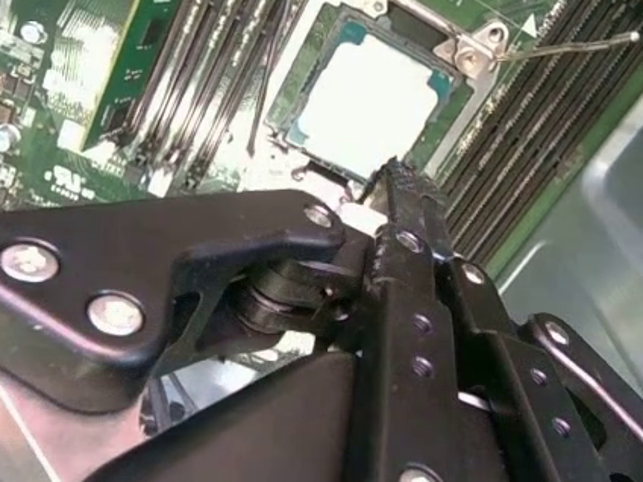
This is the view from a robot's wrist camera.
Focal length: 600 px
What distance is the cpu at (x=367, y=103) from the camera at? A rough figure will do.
Roughly 0.22 m.
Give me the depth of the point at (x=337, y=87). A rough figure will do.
Estimated at 0.22 m.
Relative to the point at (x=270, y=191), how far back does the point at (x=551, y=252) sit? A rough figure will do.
The gap is 0.13 m.
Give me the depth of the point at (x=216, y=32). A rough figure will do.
Maybe 0.22 m.
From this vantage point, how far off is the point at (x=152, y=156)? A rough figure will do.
Approximately 0.24 m.
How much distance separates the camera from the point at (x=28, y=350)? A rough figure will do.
Roughly 0.07 m.
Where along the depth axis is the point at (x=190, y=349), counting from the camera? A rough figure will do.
Close to 0.10 m.
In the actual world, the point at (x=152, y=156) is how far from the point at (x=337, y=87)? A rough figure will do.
About 0.08 m, straight-line.
